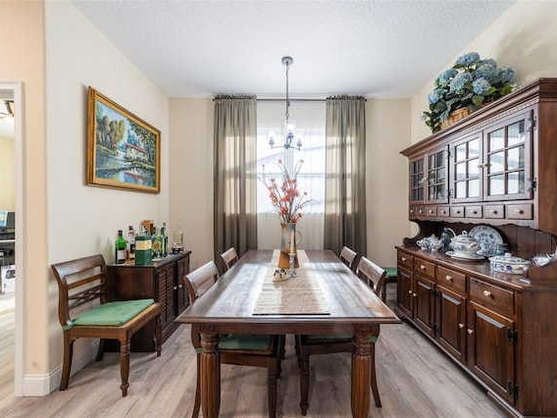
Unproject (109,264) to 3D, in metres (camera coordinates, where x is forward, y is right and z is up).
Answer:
(2.71, -1.65, -0.54)

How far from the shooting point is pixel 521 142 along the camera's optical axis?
1671 mm

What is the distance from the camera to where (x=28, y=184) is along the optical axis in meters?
2.02

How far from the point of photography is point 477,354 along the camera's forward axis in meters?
1.89

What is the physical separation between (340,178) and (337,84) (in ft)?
4.05

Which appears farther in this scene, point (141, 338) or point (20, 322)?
point (141, 338)

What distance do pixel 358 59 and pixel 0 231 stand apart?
663cm

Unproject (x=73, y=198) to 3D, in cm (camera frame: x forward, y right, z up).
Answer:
(228, -168, 9)

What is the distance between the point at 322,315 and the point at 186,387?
139cm

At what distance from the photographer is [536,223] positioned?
1.54 metres

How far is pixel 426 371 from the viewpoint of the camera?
2.19 meters

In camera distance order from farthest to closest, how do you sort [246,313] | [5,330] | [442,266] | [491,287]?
[5,330] → [442,266] → [491,287] → [246,313]

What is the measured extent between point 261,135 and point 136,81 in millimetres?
1642

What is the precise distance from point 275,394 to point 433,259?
1.74 metres

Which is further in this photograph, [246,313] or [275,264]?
[275,264]

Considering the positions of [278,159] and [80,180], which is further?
[278,159]

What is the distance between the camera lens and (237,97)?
3849 millimetres

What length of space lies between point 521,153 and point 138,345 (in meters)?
3.45

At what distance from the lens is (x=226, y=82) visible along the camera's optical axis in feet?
11.5

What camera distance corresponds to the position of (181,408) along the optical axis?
6.02 feet

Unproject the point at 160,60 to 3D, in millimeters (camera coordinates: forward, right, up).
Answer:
(3037, -1303, 1651)

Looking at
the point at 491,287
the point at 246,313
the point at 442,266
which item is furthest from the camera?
the point at 442,266

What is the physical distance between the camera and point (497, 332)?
1692mm
